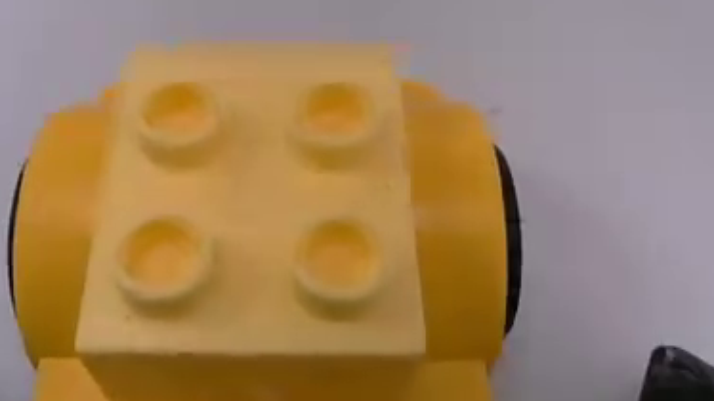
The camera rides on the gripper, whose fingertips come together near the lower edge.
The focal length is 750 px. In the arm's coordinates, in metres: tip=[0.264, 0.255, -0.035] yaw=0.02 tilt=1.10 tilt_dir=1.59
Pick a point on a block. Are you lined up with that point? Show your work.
Block: pixel (252, 275)
Where the gripper would land, going straight down: (296, 396)
Gap right in the picture ≈ -0.003 m
Gap up in the picture ≈ 0.001 m
Picture right, in the arm's axes = (cos(yaw), sin(yaw)) = (cos(0.02), sin(0.02)) = (1.000, 0.020)
Picture up, in the arm's axes = (-sin(yaw), cos(yaw)) = (-0.020, 1.000)
Move = gap right × picture right + gap up × picture up = -0.003 × (1.000, 0.020) + 0.001 × (-0.020, 1.000) = (-0.003, 0.001) m
Target = tip + move = (0.264, 0.255) + (-0.003, 0.001) = (0.261, 0.256) m
Distance to move = √((-0.003)² + 0.001²) = 0.003 m
Lined up (within 0.02 m)? 0.003 < 0.02, so yes
